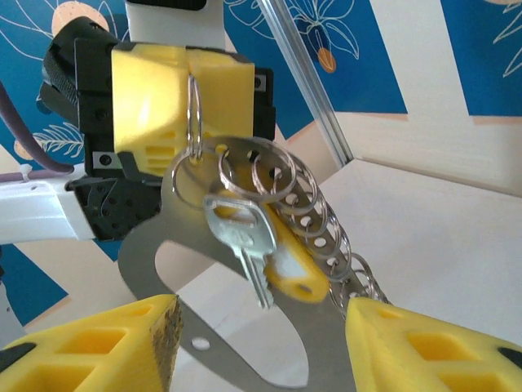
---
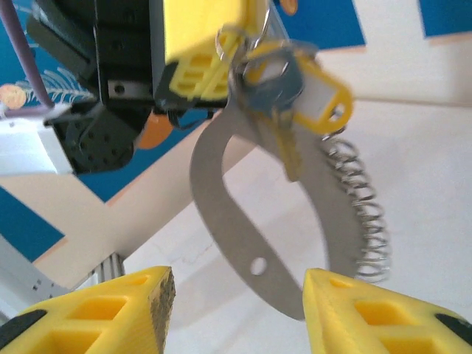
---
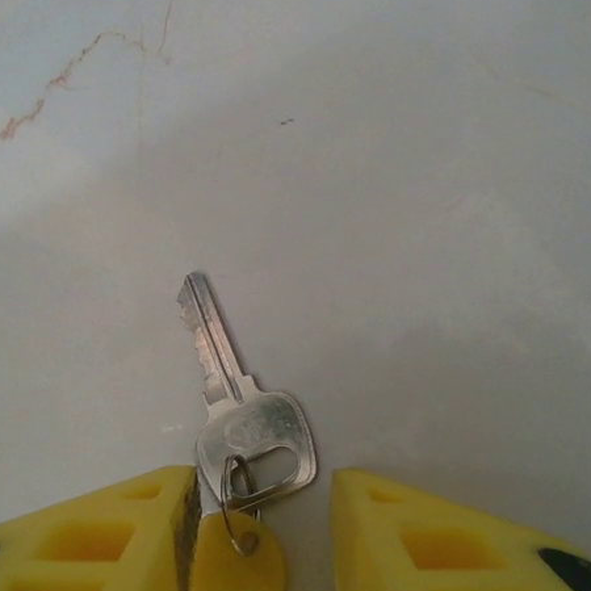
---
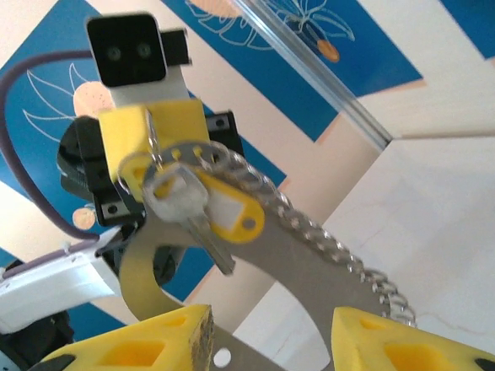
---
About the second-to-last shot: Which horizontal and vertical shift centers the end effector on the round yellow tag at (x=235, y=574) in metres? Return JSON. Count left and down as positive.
{"left_m": 0.005, "down_m": 0.018}
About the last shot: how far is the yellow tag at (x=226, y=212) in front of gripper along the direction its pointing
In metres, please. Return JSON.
{"answer_m": 0.046}
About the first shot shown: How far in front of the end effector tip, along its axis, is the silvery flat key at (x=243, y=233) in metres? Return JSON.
{"answer_m": 0.012}
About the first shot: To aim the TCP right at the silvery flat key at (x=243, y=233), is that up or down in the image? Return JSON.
{"answer": "up"}
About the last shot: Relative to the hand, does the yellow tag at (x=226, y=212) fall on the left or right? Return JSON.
{"answer": "left"}
